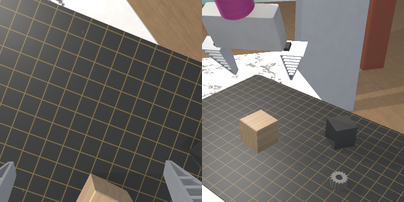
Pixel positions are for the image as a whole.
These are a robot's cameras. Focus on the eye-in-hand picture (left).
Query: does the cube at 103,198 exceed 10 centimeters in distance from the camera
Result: Yep.
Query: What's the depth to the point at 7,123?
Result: 22.2 centimeters.
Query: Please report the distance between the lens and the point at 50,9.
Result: 22.7 centimeters.
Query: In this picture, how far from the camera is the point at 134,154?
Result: 24.2 centimeters.
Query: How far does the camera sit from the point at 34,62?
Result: 22.5 centimeters.
